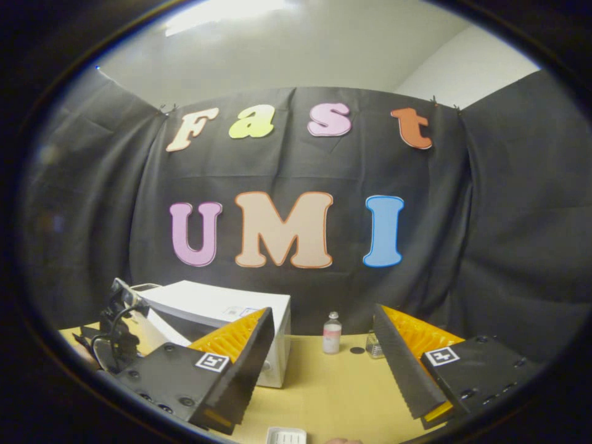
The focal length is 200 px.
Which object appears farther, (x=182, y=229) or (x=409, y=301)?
(x=182, y=229)

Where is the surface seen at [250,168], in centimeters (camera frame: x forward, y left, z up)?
(77.9, 19.2, 24.9)

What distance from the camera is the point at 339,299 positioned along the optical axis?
698mm

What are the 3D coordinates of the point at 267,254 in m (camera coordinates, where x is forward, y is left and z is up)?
(0.736, 0.108, -0.138)

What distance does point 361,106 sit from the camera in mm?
759

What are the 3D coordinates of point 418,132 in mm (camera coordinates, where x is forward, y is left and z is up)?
(697, -550, 484)

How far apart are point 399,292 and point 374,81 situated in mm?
2081

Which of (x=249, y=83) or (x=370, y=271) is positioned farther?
(x=249, y=83)

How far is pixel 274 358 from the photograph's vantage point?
33.5 centimetres

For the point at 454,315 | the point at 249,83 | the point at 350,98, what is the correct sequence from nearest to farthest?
the point at 454,315 < the point at 350,98 < the point at 249,83

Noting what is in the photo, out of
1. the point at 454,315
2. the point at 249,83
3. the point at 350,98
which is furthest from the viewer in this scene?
the point at 249,83

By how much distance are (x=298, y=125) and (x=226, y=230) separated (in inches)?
23.33

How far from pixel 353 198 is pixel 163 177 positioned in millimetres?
929

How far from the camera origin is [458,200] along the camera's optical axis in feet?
2.12

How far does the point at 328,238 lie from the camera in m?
0.72

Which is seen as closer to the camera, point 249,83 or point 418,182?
point 418,182

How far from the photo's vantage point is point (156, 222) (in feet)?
2.63

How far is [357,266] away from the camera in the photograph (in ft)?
2.31

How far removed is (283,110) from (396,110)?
0.55 meters

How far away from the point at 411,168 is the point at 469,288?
66.7cm

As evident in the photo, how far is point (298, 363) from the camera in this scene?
0.49 metres

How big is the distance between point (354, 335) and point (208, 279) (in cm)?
67.3

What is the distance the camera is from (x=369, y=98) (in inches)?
30.09
